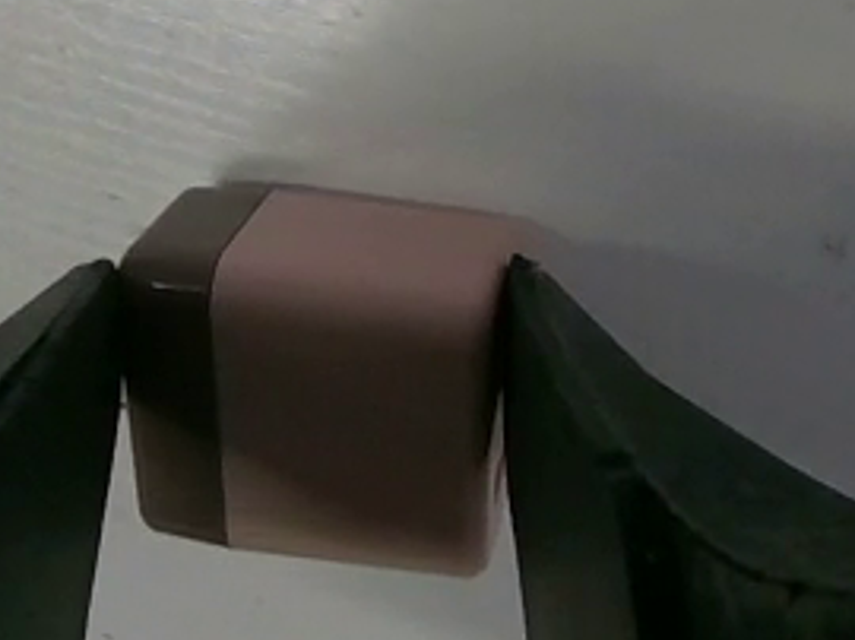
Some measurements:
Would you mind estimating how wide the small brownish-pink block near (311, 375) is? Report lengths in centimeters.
Around 4.2cm.
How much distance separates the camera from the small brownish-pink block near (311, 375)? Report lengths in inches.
Around 5.4in.
